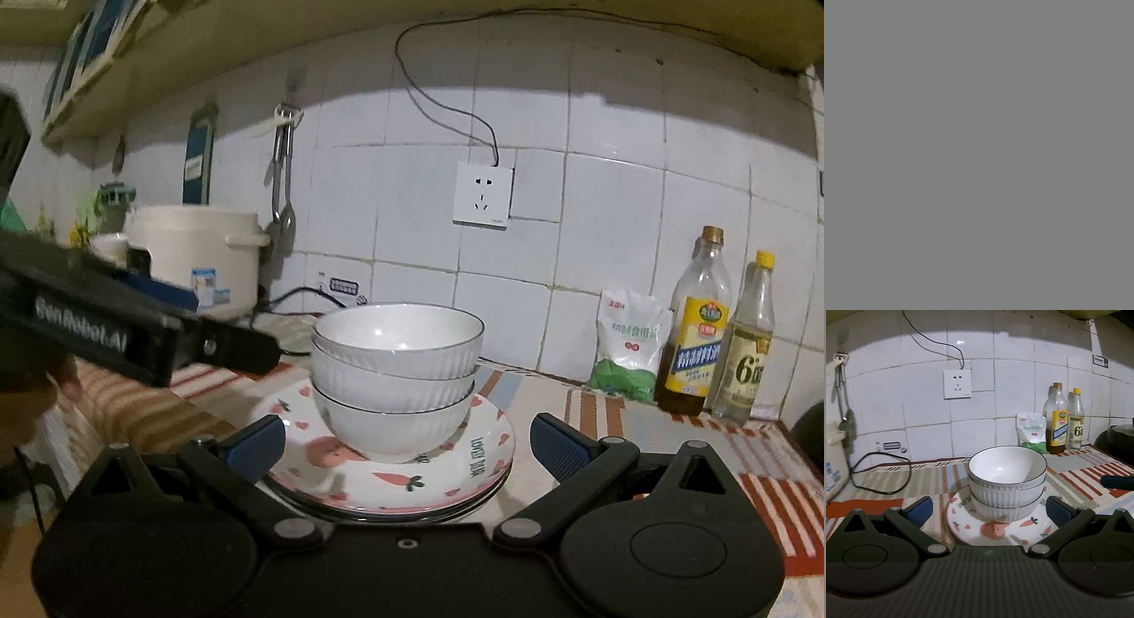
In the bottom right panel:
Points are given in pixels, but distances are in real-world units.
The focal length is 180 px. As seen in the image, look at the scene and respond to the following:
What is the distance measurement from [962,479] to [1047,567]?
434mm

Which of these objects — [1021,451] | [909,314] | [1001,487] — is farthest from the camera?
[909,314]

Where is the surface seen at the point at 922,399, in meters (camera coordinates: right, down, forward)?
(-0.186, -0.203, 0.513)

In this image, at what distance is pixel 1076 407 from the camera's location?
58.1 centimetres

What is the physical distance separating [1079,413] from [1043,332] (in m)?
0.34

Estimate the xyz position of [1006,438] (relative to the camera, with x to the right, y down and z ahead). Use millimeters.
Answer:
(94, -91, 626)

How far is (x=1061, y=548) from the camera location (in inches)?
2.28

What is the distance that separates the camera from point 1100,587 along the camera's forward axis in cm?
3.4

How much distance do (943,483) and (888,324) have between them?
0.55 metres

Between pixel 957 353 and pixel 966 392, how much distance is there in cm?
13.4

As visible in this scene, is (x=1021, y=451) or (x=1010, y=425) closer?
(x=1021, y=451)

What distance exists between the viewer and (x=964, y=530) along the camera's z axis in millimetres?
269

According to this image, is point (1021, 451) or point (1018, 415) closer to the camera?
point (1021, 451)

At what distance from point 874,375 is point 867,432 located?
0.19 m

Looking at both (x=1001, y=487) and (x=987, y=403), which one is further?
(x=987, y=403)

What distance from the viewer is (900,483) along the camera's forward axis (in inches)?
18.21

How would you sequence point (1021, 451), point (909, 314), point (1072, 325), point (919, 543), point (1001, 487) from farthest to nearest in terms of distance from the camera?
point (1072, 325) > point (909, 314) > point (1021, 451) > point (1001, 487) > point (919, 543)

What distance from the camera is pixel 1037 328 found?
47.6cm

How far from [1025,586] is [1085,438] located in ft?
2.72

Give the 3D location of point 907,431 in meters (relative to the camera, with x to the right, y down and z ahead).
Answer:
(-0.242, -0.105, 0.543)

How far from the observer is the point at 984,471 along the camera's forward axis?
0.976 ft

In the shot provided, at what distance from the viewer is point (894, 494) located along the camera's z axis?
0.41m

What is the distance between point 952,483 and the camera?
45.6cm
